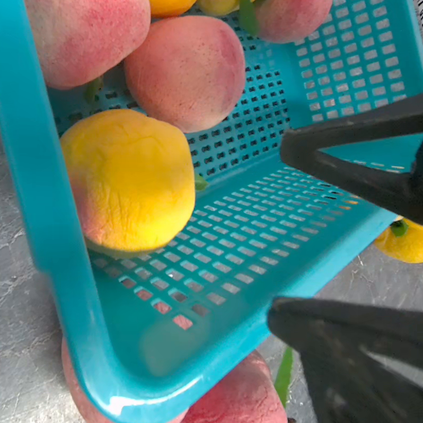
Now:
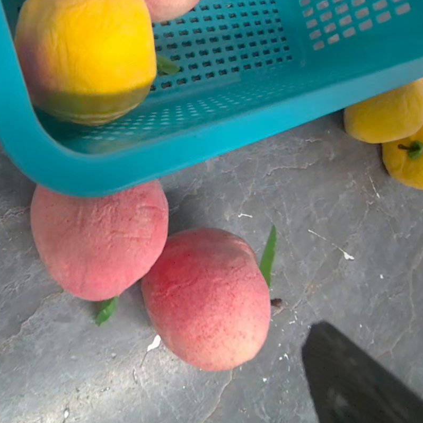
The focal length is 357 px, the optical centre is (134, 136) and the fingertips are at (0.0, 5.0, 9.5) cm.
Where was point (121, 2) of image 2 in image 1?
[167, 148]
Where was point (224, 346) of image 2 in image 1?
out of view
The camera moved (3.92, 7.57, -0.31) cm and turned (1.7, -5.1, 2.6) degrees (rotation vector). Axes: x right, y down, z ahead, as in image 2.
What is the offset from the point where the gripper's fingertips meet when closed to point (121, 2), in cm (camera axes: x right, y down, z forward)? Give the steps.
Match in image 1: (167, 148)
Lens distortion: small
Without the rotation = (167, 148) rotated by (-1.7, 5.1, -2.6) degrees = (200, 157)
Disparity in y = 157 - 2 = 155 px
Pixels from centre = 157 - 136 = 21 px
Depth = (focal length * move down - pixels from centre * move ahead) / disparity = (357 * 7.57 - 21 * (-0.31)) / 155 = (2702.49 - (-6.51)) / 155 = 2709 / 155 = 17.5 cm
Right of the camera: about -0.6 cm
Down from the camera: about -6.1 cm
From the fingertips = (right, down, depth) - fingertips = (-0.6, -6.1, 17.5) - (0.0, 5.0, 9.5) = (-0.6, -11.1, 8.0) cm
Between the fingers? no
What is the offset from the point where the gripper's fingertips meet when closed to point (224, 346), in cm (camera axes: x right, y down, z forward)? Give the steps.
Match in image 1: out of view, so can't triangulate
Depth: about 18.5 cm
Right of the camera: about 4.7 cm
Down from the camera: about 10.2 cm
From the fingertips = (right, down, depth) - fingertips = (4.7, 10.2, 18.5) - (0.0, 5.0, 9.5) = (4.7, 5.2, 9.0) cm
Between the fingers? no
